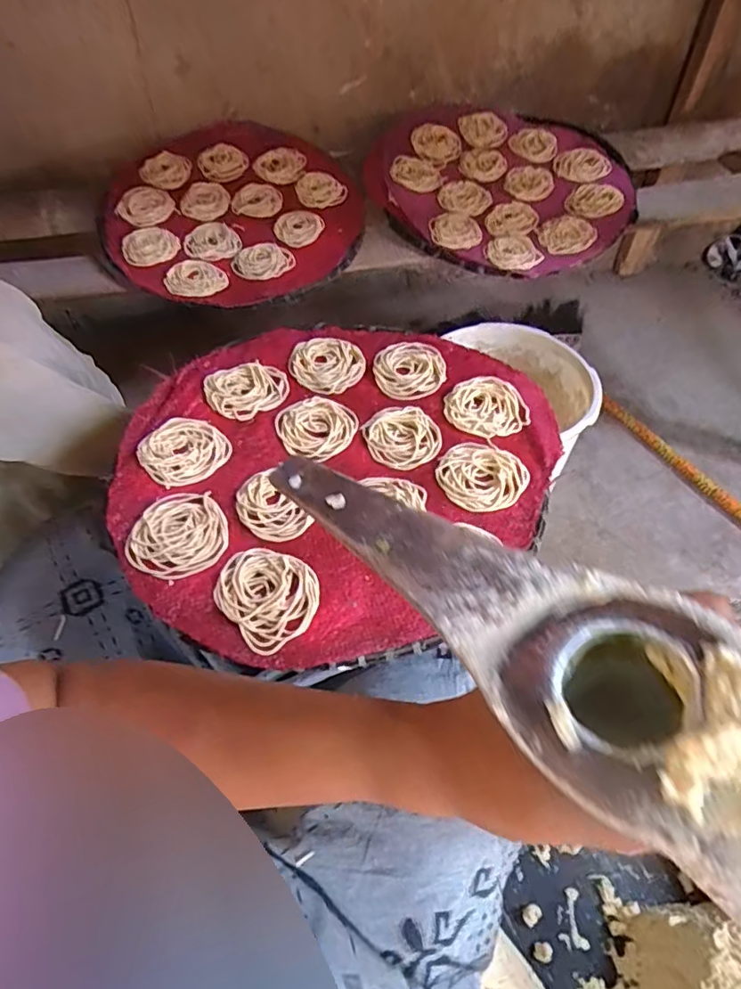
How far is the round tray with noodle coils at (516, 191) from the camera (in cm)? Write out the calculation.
Endpoints: (362, 166), (637, 216)
Physical size ~ 41.0 cm
Size in pixels = sqrt((637 - 362)**2 + (216 - 166)**2) = 280 px
Focal length ~ 570 px
Depth = focal length * physical size / size in pixels = 570 * 41.0 / 280 = 83.5 cm
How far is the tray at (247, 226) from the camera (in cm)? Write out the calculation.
Endpoints: (99, 217), (365, 217)
Physical size ~ 36.6 cm
Size in pixels = 365 - 99 = 266 px
Depth = focal length * physical size / size in pixels = 570 * 36.6 / 266 = 78.4 cm
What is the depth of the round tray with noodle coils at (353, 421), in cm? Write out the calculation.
Endpoints: (107, 502), (547, 502)
Physical size ~ 36.3 cm
Size in pixels = 547 - 107 = 440 px
Depth = focal length * physical size / size in pixels = 570 * 36.3 / 440 = 47.0 cm
